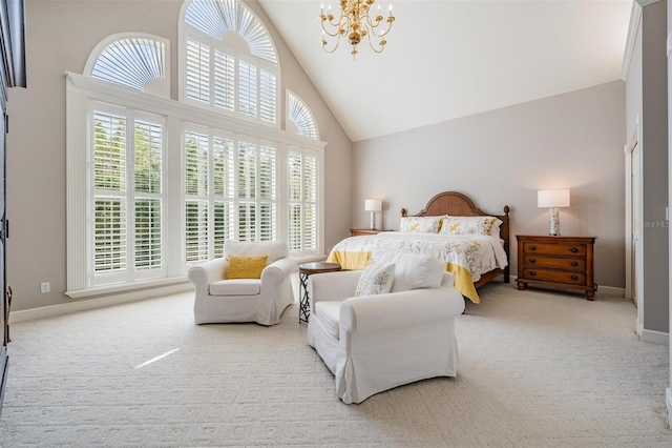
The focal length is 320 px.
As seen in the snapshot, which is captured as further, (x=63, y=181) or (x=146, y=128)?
(x=146, y=128)

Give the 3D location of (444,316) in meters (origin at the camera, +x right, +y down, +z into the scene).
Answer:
(0.69, 0.59, 2.06)

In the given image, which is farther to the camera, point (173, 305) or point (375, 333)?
point (173, 305)

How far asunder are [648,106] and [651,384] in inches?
88.8

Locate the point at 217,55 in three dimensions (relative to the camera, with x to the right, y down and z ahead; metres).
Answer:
(-1.86, -2.65, 5.11)

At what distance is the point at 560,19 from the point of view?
155 inches

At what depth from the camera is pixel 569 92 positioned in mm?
4703

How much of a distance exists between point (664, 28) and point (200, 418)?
4.56 m

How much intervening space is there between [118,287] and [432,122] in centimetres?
574

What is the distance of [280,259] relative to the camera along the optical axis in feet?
12.5

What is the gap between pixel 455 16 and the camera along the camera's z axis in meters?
4.37

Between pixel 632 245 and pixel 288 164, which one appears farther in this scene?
pixel 288 164

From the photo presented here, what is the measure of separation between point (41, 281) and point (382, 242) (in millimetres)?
3960

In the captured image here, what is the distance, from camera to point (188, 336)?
2.97 metres

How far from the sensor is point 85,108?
12.5 ft

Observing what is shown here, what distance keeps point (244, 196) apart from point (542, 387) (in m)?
4.70

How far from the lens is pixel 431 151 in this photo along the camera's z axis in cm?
628

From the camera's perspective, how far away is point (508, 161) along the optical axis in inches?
209

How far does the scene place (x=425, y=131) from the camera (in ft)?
20.9

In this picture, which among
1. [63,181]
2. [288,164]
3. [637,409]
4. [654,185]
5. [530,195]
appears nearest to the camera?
[637,409]

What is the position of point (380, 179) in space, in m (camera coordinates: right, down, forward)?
(0.98, -0.98, 7.12)

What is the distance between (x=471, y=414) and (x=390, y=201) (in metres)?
5.45

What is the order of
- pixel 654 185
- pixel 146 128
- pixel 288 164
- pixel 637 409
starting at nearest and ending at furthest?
pixel 637 409 → pixel 654 185 → pixel 146 128 → pixel 288 164
